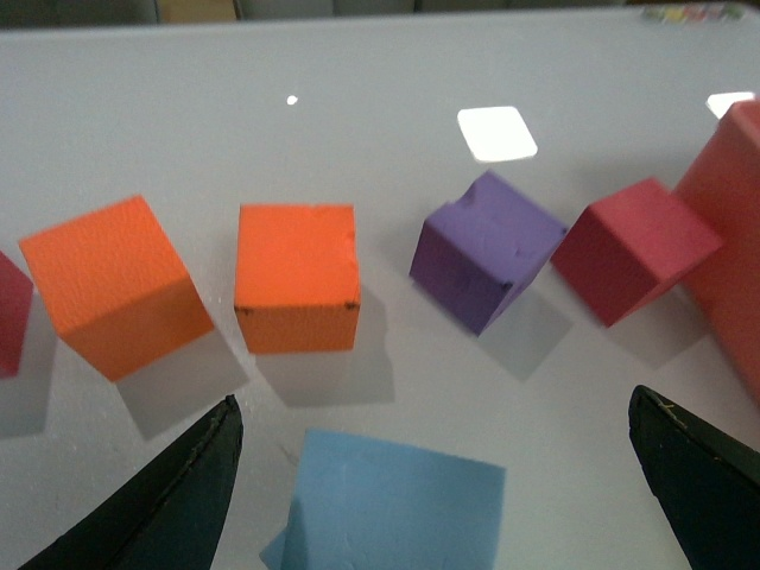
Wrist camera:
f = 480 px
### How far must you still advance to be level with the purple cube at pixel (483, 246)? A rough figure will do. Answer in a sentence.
The approach depth from the fingertips to the purple cube at pixel (483, 246) is about 0.15 m.

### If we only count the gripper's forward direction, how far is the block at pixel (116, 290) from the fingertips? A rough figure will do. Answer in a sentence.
Projected onto the approach axis, the distance from the fingertips to the block at pixel (116, 290) comes to 0.11 m.

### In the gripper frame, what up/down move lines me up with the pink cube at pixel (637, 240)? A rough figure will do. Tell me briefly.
Move the gripper 0.04 m down.

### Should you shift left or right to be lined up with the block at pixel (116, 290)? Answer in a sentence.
To bring the tool in line with the block at pixel (116, 290), nudge it left.

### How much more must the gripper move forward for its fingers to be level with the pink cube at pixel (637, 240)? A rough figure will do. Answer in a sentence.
In the pointing direction, the distance still to close between the jaws and the pink cube at pixel (637, 240) is 0.16 m.

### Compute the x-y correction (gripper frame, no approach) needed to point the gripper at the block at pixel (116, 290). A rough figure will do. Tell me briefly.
Move the gripper 0.13 m left and 0.04 m down.

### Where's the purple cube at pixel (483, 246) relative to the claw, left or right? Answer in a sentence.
Horizontally, the purple cube at pixel (483, 246) is offset from the gripper to the right.

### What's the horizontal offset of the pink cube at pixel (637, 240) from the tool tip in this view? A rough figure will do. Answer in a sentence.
Seen from the wrist camera, the pink cube at pixel (637, 240) is offset from the fingertips by 0.14 m right.

